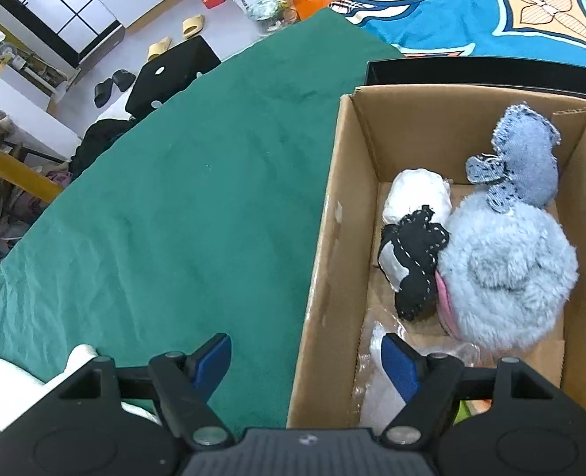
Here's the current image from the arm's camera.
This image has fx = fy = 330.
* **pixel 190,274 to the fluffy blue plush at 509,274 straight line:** 26.2 cm
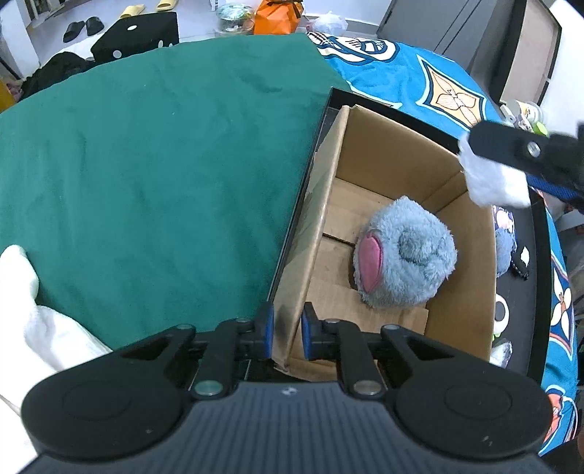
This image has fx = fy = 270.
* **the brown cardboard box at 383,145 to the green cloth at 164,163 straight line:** 22.1 cm
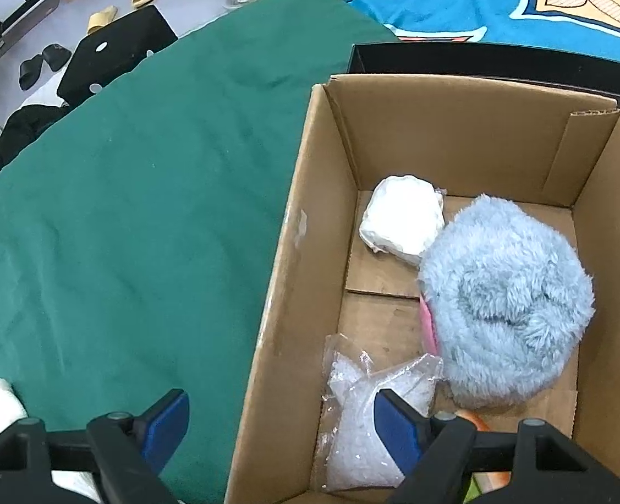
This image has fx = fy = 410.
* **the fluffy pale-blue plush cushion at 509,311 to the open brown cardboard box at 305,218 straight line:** 9.2 cm
